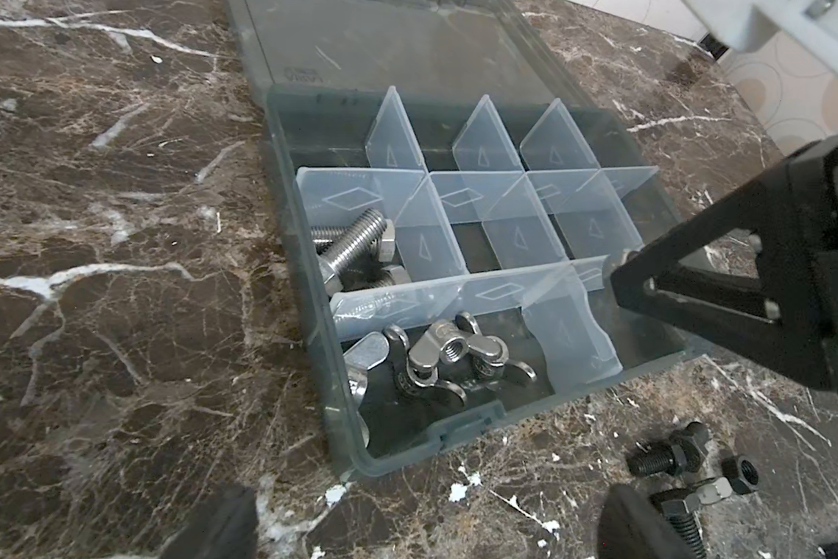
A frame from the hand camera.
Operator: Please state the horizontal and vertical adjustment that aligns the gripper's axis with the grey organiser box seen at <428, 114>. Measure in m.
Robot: Go 0.003 m to the right and 0.001 m up.
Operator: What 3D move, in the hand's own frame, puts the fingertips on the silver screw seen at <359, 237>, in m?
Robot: The TCP reaches the silver screw seen at <359, 237> after a tool-frame translation of 0.035 m to the left, 0.037 m down and 0.177 m forward.
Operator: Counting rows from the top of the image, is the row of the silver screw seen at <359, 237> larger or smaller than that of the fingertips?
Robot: The row number is smaller for the silver screw seen at <359, 237>.
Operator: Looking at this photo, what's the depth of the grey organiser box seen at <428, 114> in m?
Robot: I'd say 0.339 m.
